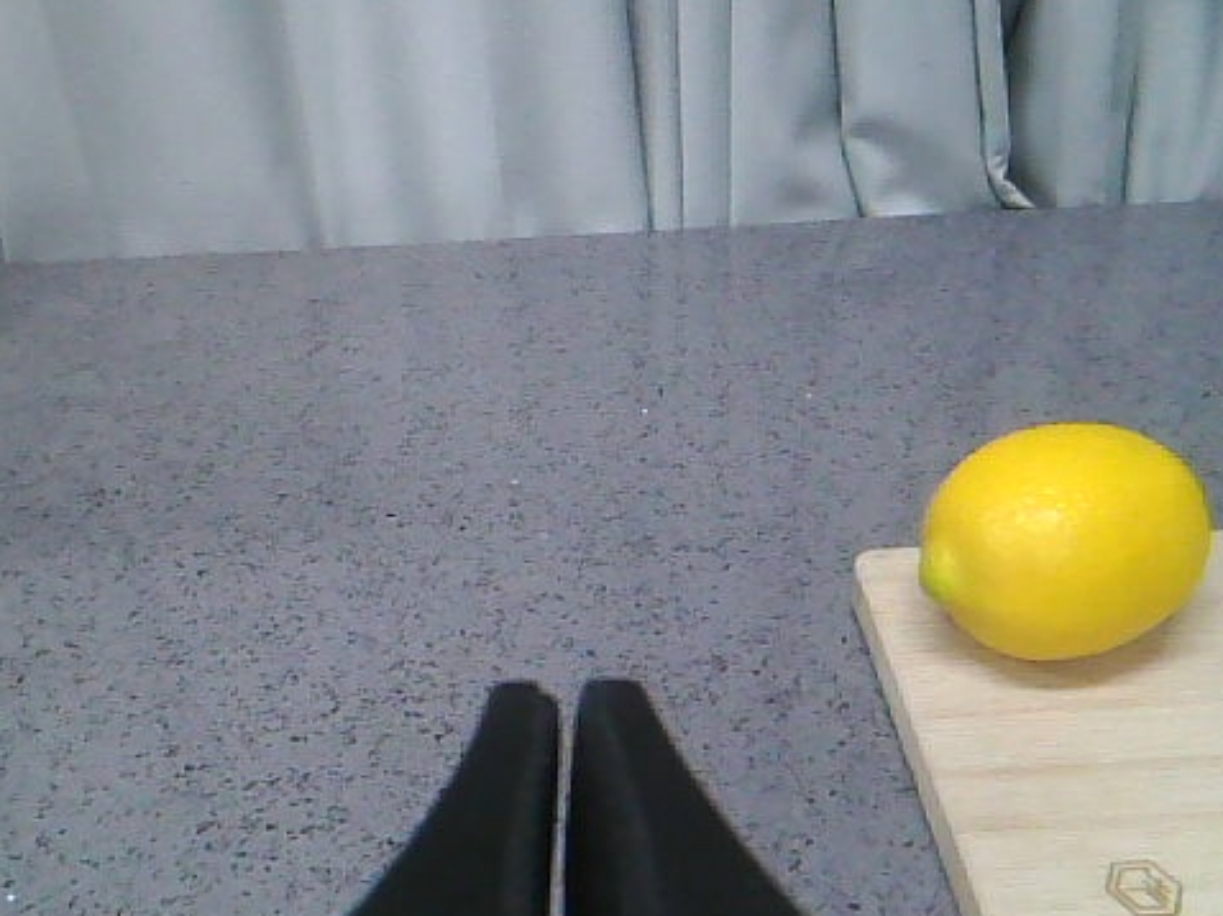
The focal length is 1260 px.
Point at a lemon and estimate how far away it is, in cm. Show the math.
Pixel: (1065, 543)
Opposite edges: (922, 542), (1214, 542)
Size in pixels = 1214 - 922 = 292 px
Real size ≈ 7.9 cm
Depth = focal length · real size / size in pixels = 1260 · 7.9 / 292 = 34.1 cm
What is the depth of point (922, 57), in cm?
65.9
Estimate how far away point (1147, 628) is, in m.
0.356
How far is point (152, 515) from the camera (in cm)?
50.0
